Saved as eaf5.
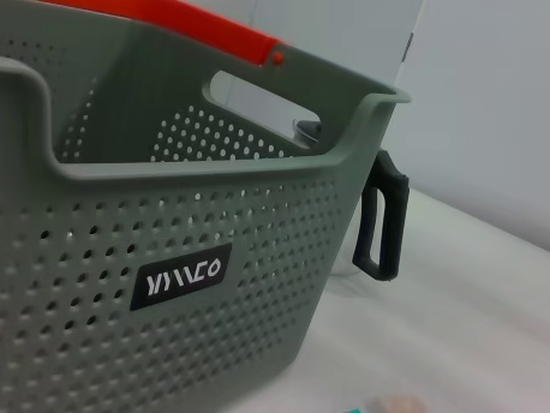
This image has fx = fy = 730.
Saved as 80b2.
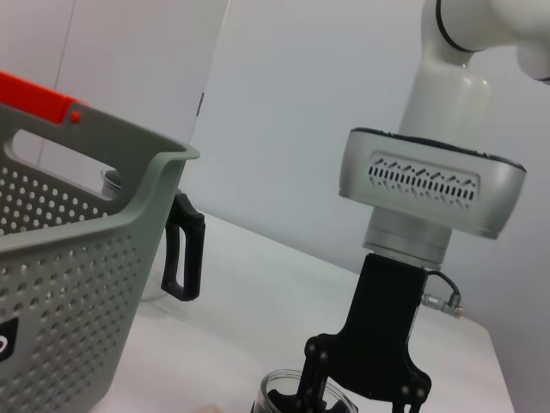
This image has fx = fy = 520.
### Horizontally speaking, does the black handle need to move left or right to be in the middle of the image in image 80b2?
Right.

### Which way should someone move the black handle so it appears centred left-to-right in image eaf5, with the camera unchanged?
Left.

